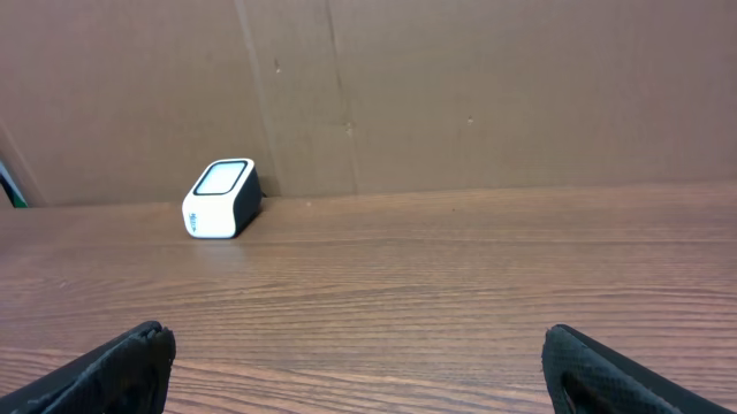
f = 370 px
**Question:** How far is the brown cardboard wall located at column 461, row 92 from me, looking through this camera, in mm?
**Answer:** about 558 millimetres

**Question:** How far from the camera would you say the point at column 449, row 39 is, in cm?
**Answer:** about 53 centimetres

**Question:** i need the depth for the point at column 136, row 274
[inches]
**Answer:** about 20 inches

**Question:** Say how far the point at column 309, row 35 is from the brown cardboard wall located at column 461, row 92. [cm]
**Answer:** about 25 centimetres

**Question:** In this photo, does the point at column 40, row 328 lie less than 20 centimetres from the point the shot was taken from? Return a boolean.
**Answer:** false

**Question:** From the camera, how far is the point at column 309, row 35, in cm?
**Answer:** about 57 centimetres

